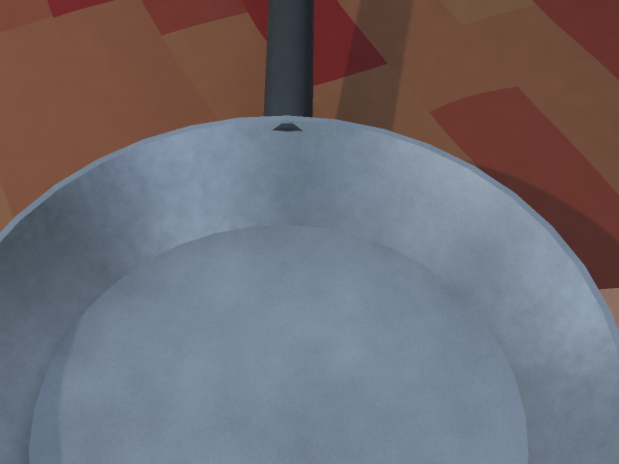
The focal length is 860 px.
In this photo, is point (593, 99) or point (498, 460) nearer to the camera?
point (498, 460)

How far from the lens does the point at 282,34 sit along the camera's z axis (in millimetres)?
395

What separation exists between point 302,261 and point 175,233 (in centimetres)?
5.6

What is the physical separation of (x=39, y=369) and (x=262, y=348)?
0.284ft

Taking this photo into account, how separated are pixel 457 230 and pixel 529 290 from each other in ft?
0.133

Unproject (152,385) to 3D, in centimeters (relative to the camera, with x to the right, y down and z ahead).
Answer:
(-6.1, 5.9, 33.3)

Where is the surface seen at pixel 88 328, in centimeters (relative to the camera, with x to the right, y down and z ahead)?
(-8.9, 3.9, 34.9)

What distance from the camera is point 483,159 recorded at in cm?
42.2

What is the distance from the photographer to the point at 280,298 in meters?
0.360

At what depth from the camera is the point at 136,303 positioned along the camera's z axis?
0.358 metres

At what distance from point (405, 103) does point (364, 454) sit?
20.0cm

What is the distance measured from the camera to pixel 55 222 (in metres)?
0.342

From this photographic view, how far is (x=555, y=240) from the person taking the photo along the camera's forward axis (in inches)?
12.98

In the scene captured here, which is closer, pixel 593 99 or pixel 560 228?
pixel 560 228

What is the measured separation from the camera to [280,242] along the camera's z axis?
380 mm

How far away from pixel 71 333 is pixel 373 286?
0.412 ft

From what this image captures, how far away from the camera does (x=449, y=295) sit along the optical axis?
36.3 cm

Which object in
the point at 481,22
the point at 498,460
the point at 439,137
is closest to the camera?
the point at 498,460

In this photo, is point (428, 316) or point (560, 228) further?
point (560, 228)

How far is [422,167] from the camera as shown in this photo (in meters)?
0.363

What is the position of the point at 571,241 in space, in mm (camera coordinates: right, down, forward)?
(118, 4, 390)

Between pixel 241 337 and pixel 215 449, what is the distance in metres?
0.049

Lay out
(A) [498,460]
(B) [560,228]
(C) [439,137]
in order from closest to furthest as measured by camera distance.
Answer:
(A) [498,460], (B) [560,228], (C) [439,137]
